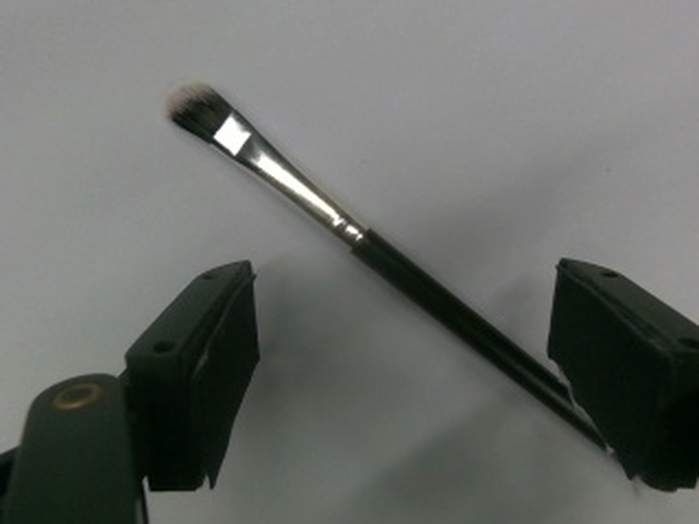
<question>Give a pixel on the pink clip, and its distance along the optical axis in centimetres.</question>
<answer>I can't spot any pink clip.</answer>
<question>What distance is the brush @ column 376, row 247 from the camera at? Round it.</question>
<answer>The distance from the camera to the brush @ column 376, row 247 is 11 centimetres.</answer>
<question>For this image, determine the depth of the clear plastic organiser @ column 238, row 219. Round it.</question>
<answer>This image doesn't seem to have a clear plastic organiser in it.</answer>
